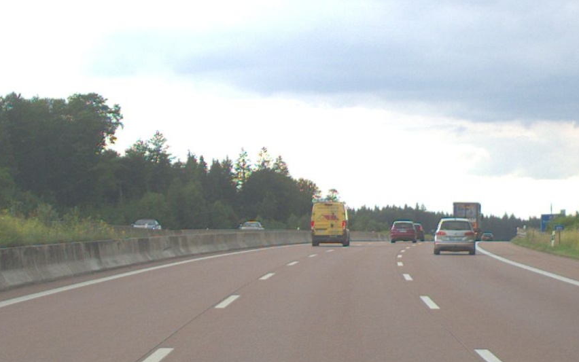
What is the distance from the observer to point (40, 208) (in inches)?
2287

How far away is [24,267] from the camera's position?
4625 cm

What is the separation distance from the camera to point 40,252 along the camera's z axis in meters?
48.9

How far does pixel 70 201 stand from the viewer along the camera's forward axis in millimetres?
65088

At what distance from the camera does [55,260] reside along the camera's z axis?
5058 centimetres

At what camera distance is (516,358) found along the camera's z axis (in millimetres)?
24182
